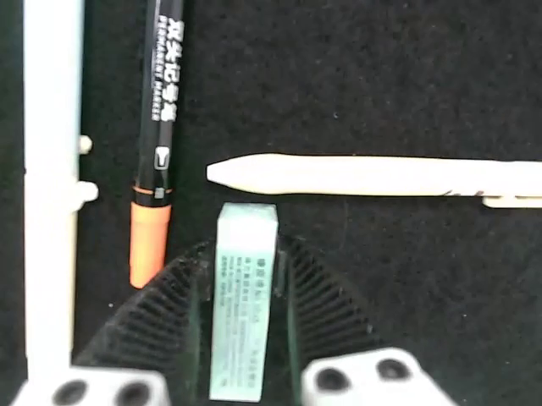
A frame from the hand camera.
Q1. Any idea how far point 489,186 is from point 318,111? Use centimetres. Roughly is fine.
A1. 6 centimetres

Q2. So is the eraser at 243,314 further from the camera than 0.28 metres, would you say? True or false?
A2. false

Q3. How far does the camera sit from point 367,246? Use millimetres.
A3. 130 millimetres

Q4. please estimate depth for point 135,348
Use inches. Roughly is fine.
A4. 3 inches

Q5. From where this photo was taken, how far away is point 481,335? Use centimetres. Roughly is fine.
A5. 14 centimetres

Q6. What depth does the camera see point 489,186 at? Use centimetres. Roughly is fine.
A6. 12 centimetres

